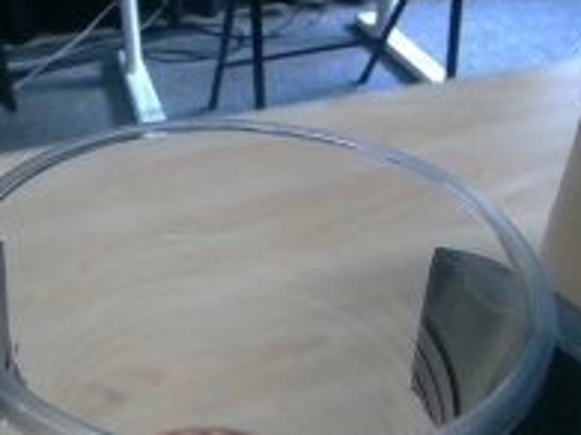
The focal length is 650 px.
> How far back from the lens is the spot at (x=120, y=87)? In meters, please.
1.79
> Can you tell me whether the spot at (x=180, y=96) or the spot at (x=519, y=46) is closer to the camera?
spot at (x=180, y=96)
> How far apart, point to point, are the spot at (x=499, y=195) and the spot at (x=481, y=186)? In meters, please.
0.01
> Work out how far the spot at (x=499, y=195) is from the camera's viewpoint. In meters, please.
0.37
